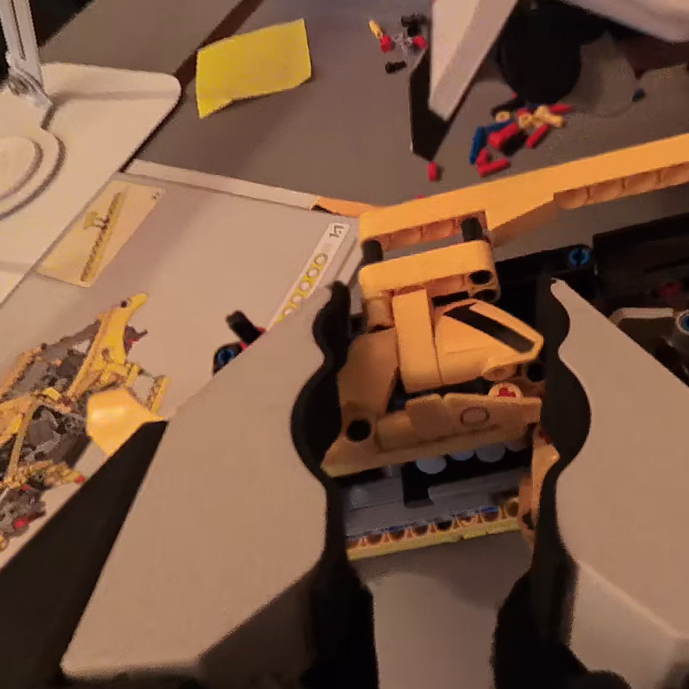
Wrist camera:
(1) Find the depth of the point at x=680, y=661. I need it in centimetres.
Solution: 6 cm
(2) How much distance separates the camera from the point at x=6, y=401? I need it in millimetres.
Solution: 333 mm
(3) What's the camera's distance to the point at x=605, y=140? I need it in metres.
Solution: 0.30 m
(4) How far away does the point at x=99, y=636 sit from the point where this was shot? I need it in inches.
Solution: 3 in
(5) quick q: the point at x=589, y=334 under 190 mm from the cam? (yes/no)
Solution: yes
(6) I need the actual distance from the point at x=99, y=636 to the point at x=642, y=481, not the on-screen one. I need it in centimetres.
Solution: 6 cm
